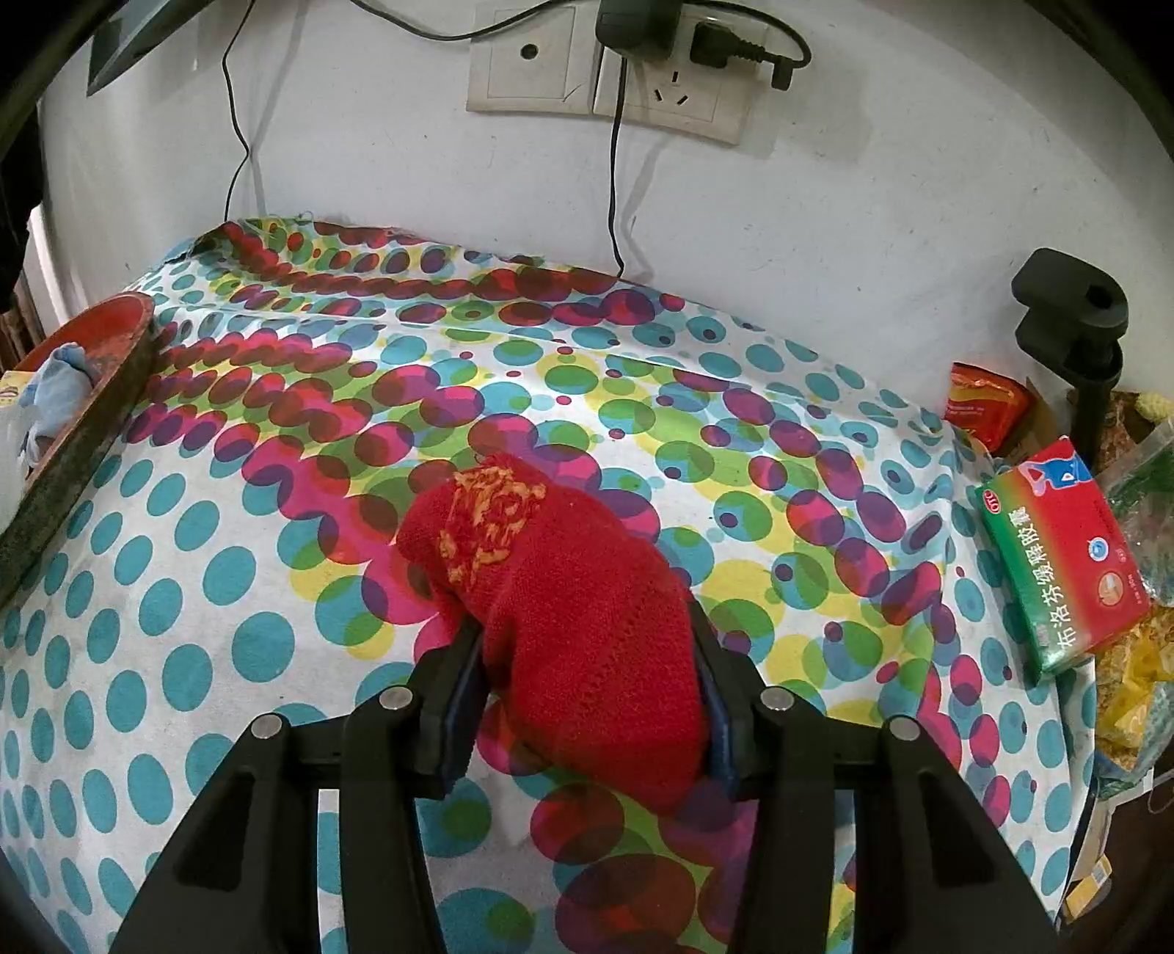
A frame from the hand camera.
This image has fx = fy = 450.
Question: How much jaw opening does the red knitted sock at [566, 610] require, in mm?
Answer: roughly 47 mm

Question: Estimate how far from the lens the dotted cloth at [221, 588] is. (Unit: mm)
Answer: roughly 119 mm

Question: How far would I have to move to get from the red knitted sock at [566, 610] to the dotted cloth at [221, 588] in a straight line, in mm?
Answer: roughly 129 mm

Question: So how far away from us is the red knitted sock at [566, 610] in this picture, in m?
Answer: roughly 0.088 m

